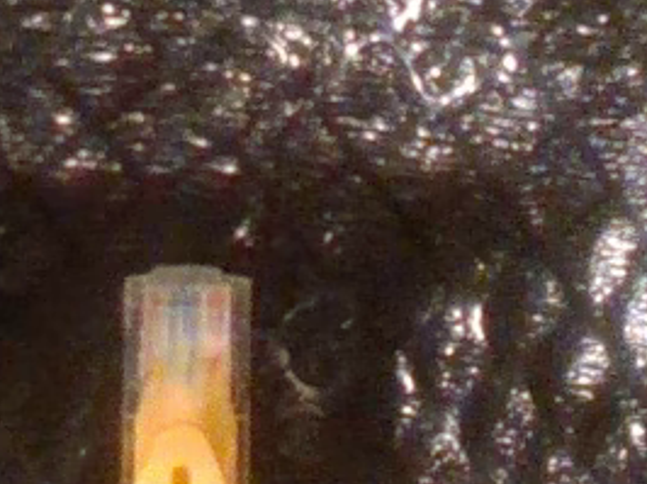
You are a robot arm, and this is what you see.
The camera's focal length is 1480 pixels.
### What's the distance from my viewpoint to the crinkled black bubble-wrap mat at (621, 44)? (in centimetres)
Around 13.9 cm

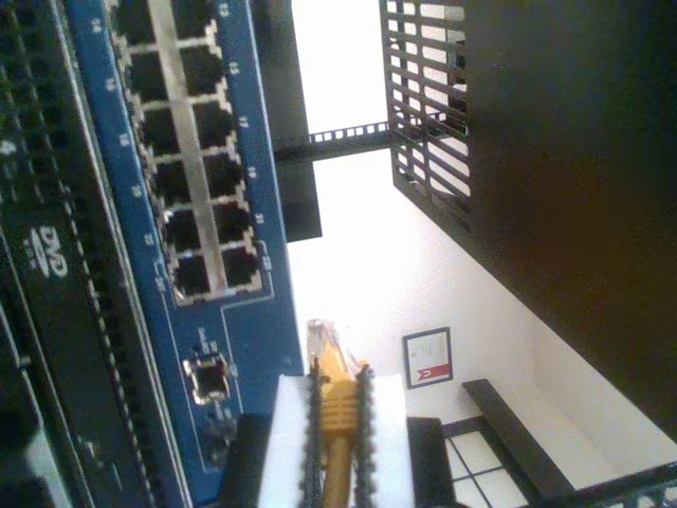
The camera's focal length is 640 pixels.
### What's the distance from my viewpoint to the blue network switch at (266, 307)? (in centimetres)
Around 19.5 cm

